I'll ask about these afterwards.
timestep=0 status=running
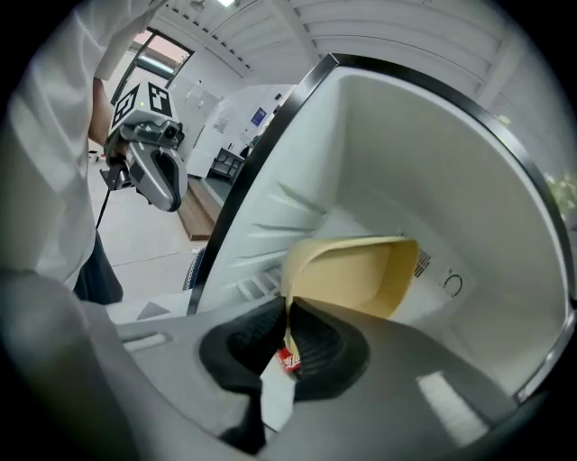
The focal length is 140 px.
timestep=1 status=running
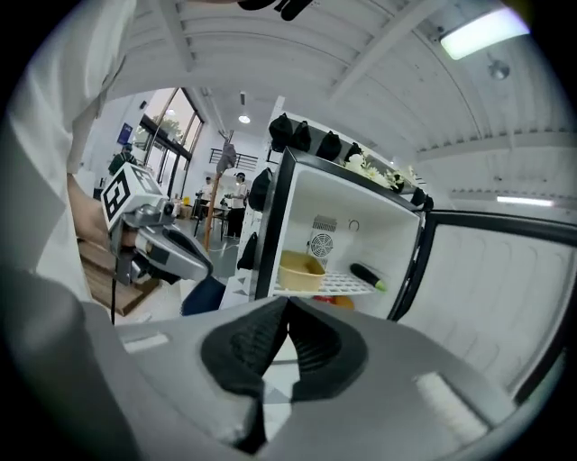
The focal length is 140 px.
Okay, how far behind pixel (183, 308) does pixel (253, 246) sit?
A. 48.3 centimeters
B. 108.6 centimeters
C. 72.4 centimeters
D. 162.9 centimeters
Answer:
A
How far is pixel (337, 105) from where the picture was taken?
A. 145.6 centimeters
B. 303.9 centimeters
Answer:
A
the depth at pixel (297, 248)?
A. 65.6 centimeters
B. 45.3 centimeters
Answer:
B
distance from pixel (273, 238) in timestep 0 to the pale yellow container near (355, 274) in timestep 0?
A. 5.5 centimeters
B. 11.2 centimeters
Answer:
B
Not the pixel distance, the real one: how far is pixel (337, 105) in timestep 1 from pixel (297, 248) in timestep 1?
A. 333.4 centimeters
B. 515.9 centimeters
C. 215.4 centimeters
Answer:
C
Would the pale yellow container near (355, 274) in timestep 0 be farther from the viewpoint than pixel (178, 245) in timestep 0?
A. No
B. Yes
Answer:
A
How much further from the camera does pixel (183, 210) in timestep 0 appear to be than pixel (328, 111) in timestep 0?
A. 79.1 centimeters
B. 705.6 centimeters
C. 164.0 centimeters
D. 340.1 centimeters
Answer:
C
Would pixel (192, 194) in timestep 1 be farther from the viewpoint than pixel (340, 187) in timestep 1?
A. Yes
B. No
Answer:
A
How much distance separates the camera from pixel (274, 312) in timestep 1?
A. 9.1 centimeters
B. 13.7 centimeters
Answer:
A
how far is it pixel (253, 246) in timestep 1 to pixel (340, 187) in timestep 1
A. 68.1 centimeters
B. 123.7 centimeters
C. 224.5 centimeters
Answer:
A
